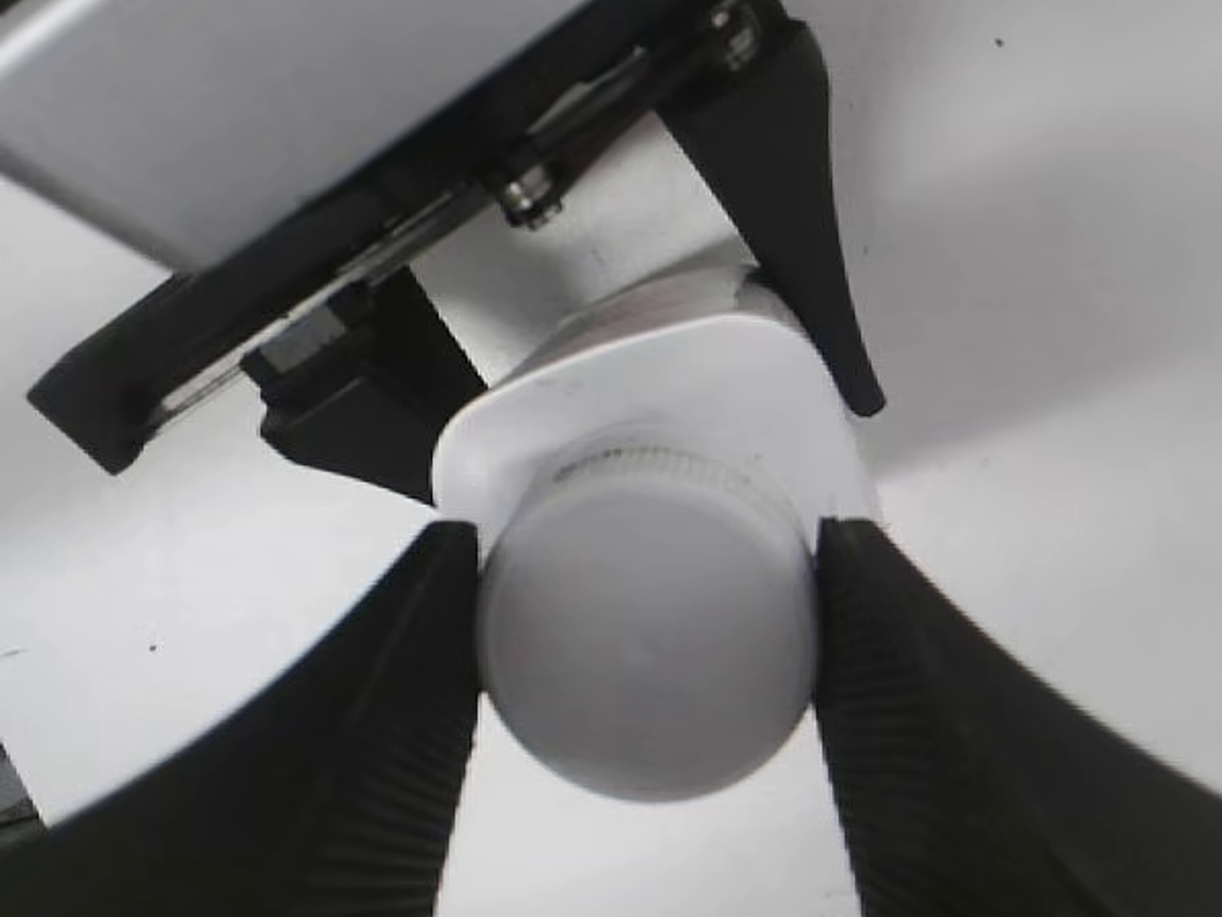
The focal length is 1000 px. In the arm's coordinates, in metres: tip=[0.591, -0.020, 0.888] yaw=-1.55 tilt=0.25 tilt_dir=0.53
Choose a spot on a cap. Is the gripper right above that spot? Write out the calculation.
Cap: at (646, 653)
Spot straight below the gripper: (650, 598)
Offset right in the image ≈ 0.002 m
Offset up in the image ≈ 0.005 m (measured parallel to the ground, though from here the point appears below the landing spot)
Image right, in the arm's axes = (cos(yaw), sin(yaw)) = (cos(-1.55), sin(-1.55)) = (0.021, -1.000)
Image up, in the arm's axes = (-sin(yaw), cos(yaw)) = (1.000, 0.021)
Move = offset right × image right + offset up × image up = 0.002 × (0.021, -1.000) + 0.005 × (1.000, 0.021) = (0.005, -0.002) m
Goal = tip + move = (0.591, -0.020) + (0.005, -0.002) = (0.596, -0.022) m
Distance to move = √(0.005² + (-0.002)²) = 0.005 m
Lined up (within 0.02 m)? 0.005 < 0.02, so yes
